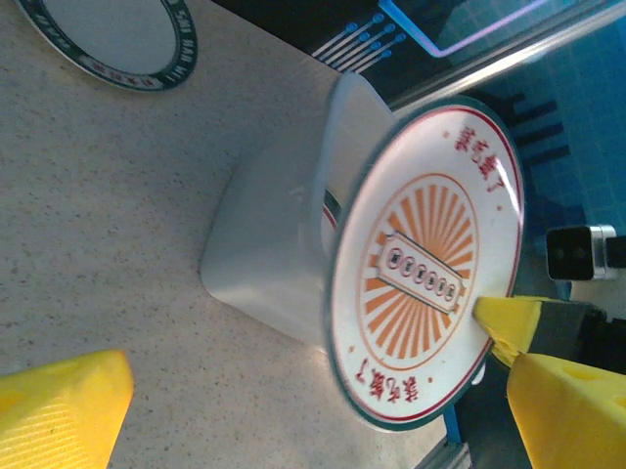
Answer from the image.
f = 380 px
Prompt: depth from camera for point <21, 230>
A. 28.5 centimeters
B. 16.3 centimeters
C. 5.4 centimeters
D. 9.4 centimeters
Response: A.

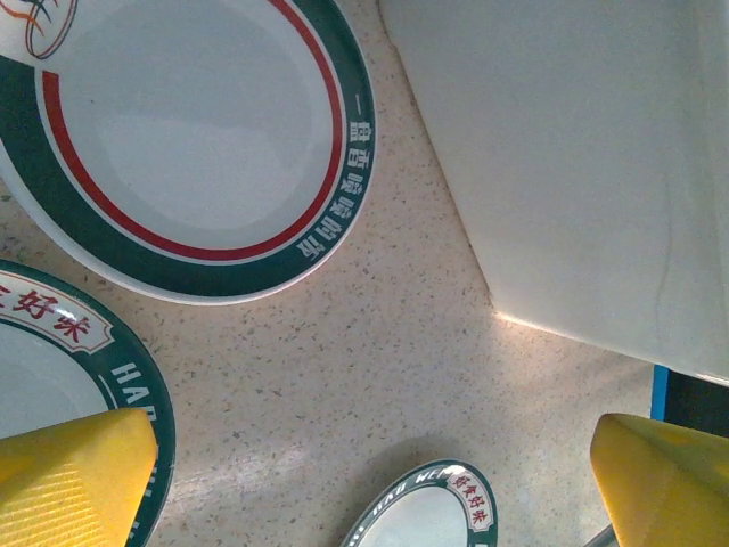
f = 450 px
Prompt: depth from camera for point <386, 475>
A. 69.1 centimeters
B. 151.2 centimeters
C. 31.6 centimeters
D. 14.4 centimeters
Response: C.

